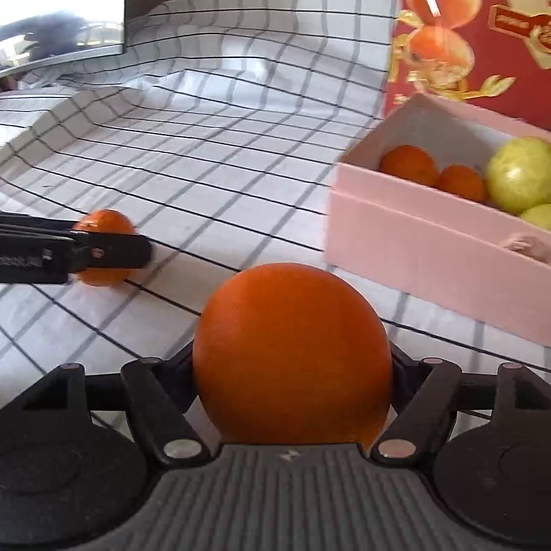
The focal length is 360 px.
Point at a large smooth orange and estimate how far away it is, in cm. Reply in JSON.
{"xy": [291, 342], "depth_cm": 9.2}
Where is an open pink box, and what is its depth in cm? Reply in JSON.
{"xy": [457, 259], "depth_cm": 17.0}
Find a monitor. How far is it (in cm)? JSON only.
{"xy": [47, 1], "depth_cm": 41.5}
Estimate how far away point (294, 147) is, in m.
0.35
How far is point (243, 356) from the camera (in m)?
0.09
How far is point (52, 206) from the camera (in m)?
0.28
